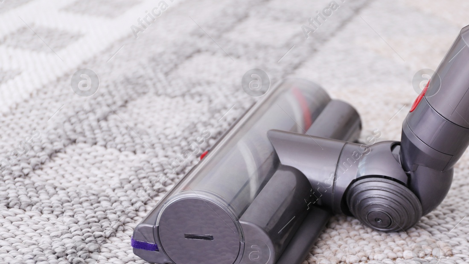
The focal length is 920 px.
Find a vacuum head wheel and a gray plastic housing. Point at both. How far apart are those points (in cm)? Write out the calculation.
Vacuum head wheel: at (384, 204), depth ≈ 65.2 cm
Gray plastic housing: at (323, 171), depth ≈ 66.4 cm
Offset in the image plane ≈ 4.9 cm
Depth offset = 66.4 − 65.2 = 1.2 cm
Total distance = √(offset in the image plane² + depth offset²) = √(4.9² + 1.2²) = 5.0 cm
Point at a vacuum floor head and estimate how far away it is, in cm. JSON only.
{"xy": [249, 194], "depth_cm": 62.7}
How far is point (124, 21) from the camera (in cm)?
96.8
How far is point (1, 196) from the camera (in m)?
0.684
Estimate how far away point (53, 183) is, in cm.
70.9
